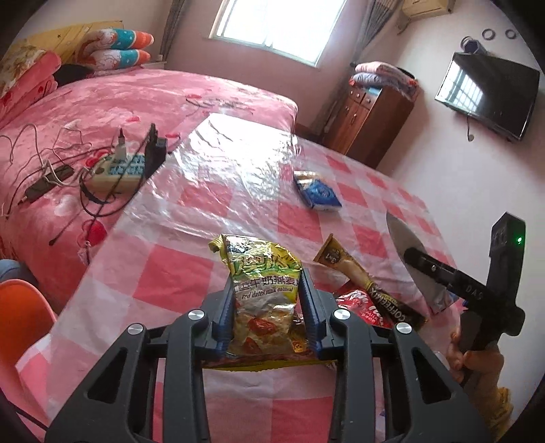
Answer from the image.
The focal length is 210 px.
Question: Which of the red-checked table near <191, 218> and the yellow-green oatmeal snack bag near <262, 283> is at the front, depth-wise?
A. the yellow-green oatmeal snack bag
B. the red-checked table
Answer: A

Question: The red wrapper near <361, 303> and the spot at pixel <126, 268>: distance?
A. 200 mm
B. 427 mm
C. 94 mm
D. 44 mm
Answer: A

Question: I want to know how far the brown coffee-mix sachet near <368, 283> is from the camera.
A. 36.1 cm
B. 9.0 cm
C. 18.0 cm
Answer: C

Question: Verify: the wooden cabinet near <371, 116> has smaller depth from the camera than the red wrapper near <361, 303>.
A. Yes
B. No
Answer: B

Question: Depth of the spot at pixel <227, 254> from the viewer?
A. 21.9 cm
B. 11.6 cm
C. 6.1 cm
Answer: B

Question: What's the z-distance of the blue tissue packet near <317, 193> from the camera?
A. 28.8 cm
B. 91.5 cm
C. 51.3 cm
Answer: A

